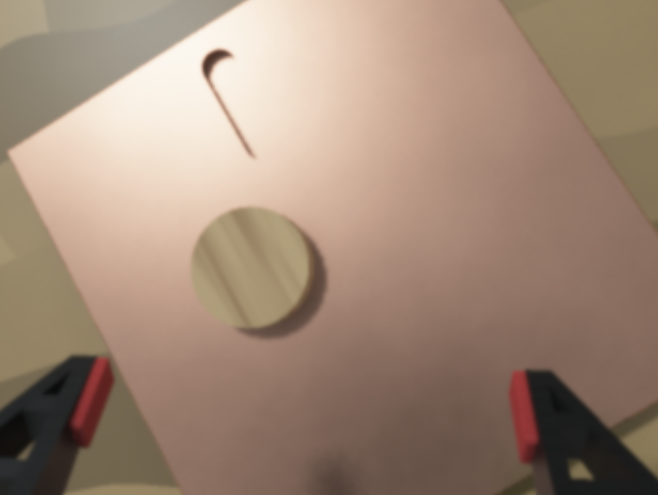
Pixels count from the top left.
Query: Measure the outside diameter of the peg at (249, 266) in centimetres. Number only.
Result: 3
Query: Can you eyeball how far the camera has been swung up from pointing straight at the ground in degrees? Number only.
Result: 10
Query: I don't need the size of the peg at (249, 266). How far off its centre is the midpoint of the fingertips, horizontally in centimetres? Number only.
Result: 3
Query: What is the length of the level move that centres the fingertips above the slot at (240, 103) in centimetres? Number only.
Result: 7
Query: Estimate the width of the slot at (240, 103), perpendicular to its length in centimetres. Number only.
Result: 1
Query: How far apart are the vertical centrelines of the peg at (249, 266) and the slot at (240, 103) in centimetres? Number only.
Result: 5
